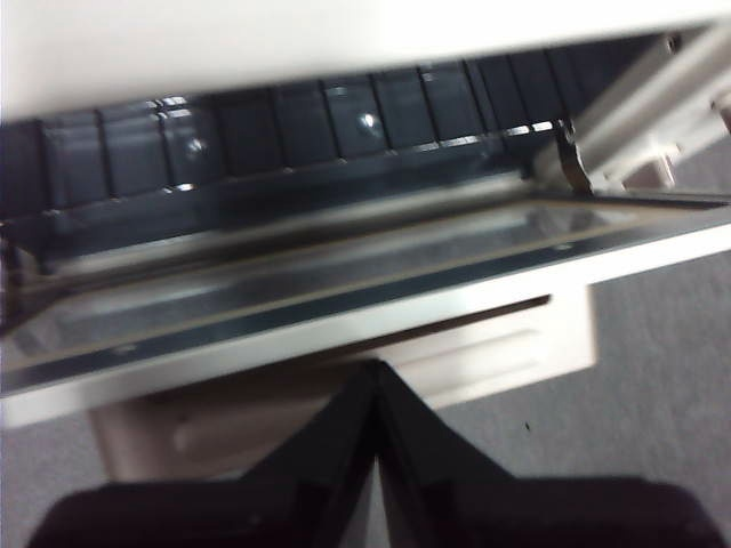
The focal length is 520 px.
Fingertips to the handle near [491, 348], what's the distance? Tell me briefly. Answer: Looks like 1.9 in.
